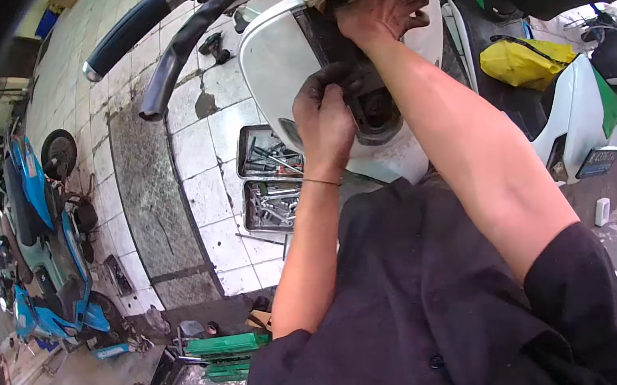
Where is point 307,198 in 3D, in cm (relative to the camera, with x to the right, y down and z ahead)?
(-0.2, 0.7, 27.5)

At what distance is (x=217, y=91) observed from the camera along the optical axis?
1.249 metres

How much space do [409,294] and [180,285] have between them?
1648 millimetres

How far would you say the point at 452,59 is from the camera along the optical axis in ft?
3.618

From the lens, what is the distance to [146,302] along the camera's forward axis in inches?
58.44

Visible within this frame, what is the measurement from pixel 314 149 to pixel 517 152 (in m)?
0.198

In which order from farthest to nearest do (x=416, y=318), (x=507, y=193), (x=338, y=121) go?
(x=338, y=121), (x=416, y=318), (x=507, y=193)

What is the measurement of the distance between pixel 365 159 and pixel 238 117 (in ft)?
2.691

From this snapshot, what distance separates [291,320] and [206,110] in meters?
1.295

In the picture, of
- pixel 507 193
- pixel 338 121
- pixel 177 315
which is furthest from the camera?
pixel 177 315

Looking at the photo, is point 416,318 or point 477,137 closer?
point 477,137

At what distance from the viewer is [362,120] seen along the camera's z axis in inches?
18.77

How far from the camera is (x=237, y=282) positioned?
1366mm

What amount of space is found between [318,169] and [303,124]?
0.054 meters

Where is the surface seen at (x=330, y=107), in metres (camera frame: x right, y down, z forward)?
(0.022, -0.094, 0.259)

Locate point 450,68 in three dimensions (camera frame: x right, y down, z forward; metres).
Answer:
(0.778, -0.749, 1.109)

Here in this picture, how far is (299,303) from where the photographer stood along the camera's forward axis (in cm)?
28.9

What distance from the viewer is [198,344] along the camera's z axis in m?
1.375

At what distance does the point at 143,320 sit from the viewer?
1.489 metres

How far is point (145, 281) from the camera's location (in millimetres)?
1455

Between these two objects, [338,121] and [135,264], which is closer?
[338,121]

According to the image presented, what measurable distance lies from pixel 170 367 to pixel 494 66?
274.5cm
